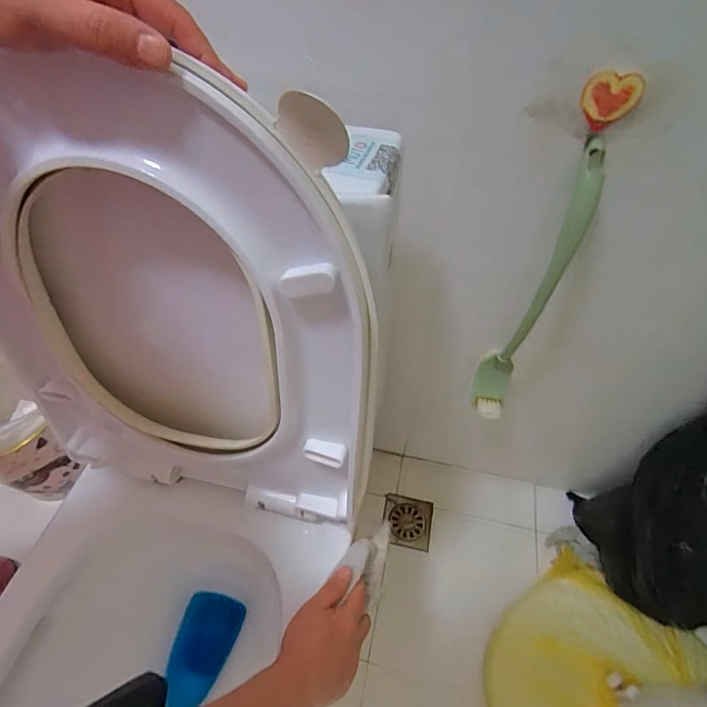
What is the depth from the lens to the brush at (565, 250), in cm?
51.3
